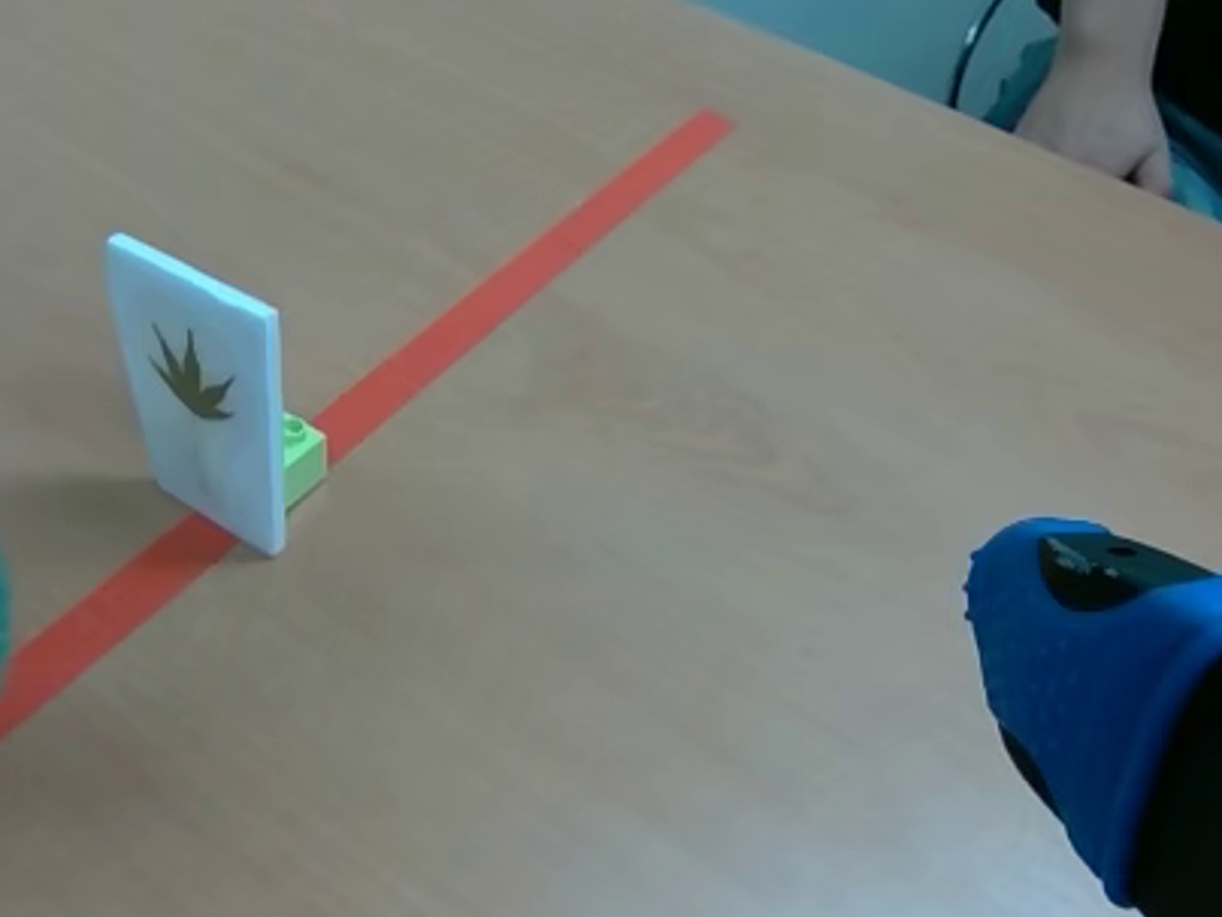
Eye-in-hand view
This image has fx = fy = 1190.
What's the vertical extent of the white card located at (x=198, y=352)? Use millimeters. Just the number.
99
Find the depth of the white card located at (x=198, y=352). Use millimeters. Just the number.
324
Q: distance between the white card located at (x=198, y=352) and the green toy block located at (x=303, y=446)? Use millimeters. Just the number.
66
